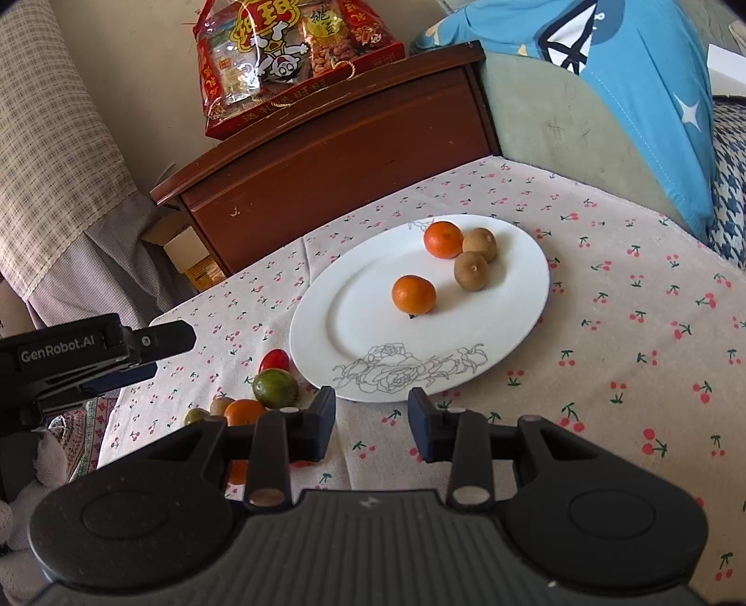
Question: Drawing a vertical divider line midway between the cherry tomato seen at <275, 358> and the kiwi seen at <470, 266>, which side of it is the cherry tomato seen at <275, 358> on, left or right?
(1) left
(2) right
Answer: (1) left

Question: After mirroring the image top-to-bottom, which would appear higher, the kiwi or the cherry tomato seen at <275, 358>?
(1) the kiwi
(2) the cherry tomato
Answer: (2) the cherry tomato

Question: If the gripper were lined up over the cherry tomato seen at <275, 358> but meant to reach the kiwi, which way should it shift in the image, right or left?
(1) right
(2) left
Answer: (1) right

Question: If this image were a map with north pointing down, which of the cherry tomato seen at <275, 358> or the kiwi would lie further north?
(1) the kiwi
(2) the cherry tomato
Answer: (2) the cherry tomato

